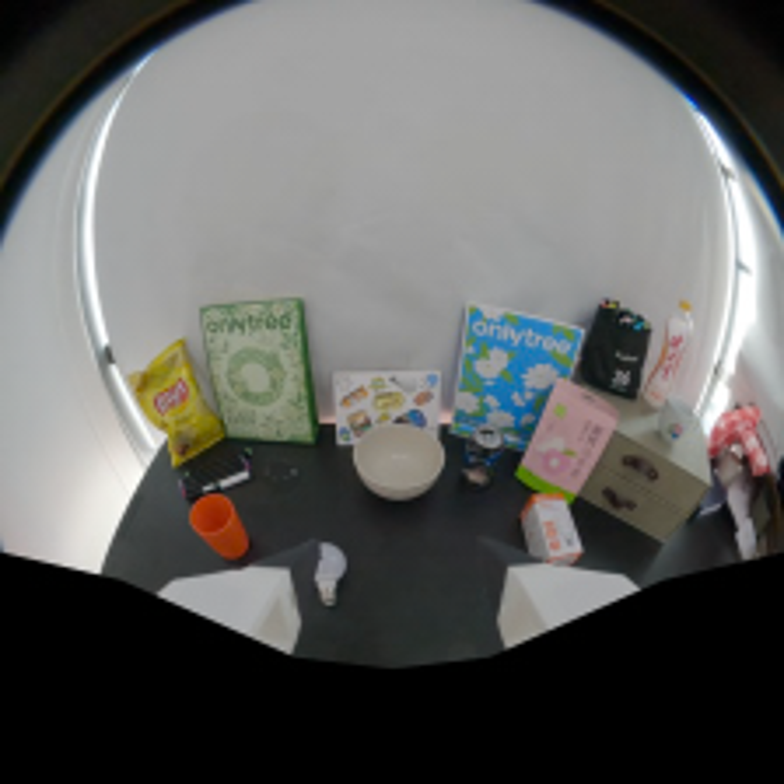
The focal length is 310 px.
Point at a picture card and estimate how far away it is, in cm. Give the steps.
Position in the image: (386, 404)
Edges: (334, 409), (439, 409)
Apparent size = 439 − 334 = 105 px
Physical size ≈ 21.0 cm
Depth = focal length × physical size / apparent size = 310 × 21.0 / 105 = 62.0 cm
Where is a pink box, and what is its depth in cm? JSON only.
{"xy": [572, 439], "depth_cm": 45.2}
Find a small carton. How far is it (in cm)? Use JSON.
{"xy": [551, 530], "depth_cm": 37.4}
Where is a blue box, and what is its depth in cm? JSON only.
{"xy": [512, 372], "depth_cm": 51.8}
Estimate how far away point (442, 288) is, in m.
0.494
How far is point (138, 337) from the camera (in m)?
0.489
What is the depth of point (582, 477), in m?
0.448
